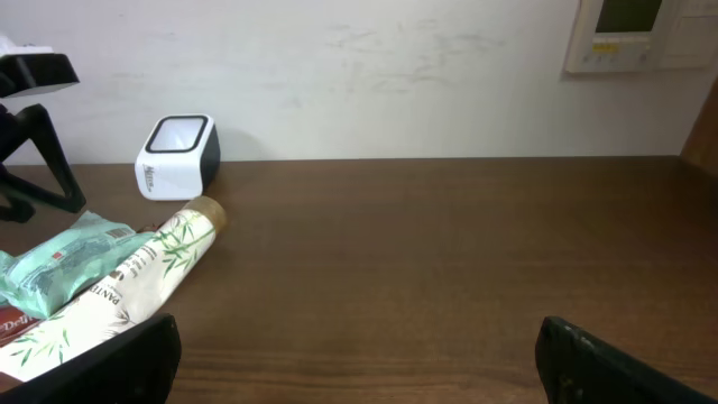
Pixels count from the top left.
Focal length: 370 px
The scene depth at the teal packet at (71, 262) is 30.0 cm.
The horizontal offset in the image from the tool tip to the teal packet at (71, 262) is 23.8 cm left.
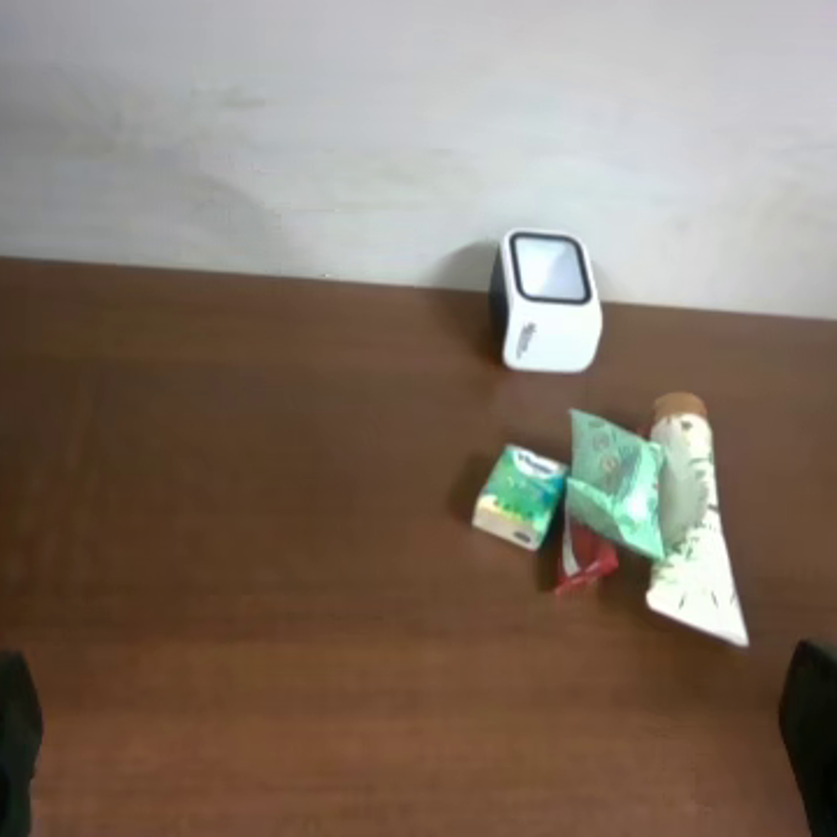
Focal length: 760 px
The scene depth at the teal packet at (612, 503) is 50.6 cm.
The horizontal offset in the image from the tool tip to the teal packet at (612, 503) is 13.2 cm right.
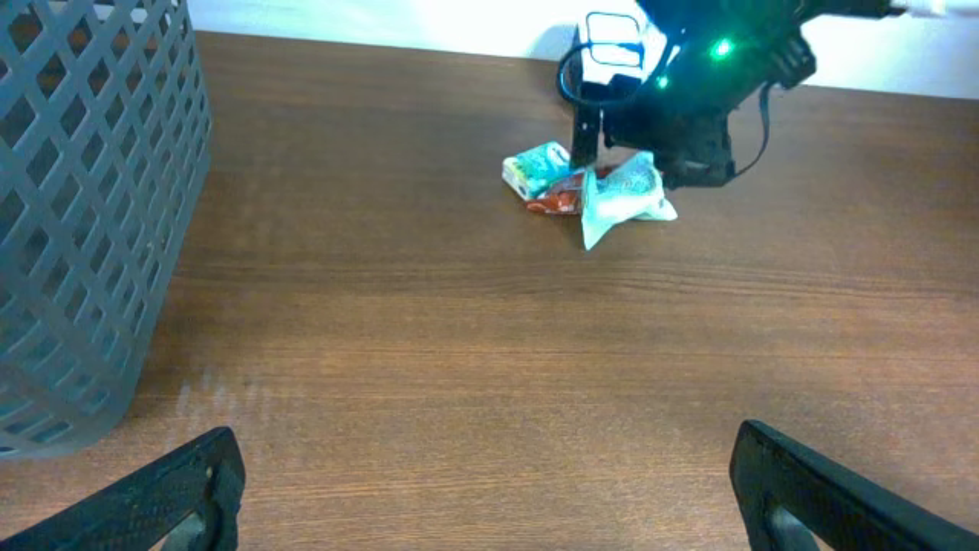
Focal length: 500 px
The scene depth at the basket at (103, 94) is 27.7 cm.
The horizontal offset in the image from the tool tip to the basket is 21.8 cm left.
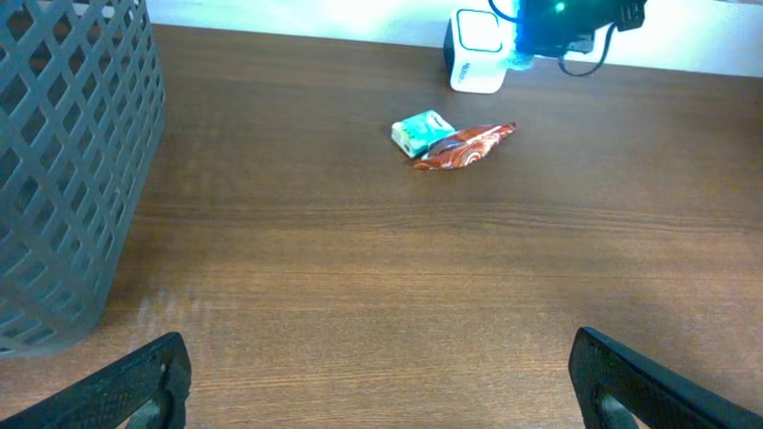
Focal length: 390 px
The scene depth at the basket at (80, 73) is 27.7 cm.
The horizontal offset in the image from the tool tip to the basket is 21.8 cm left.
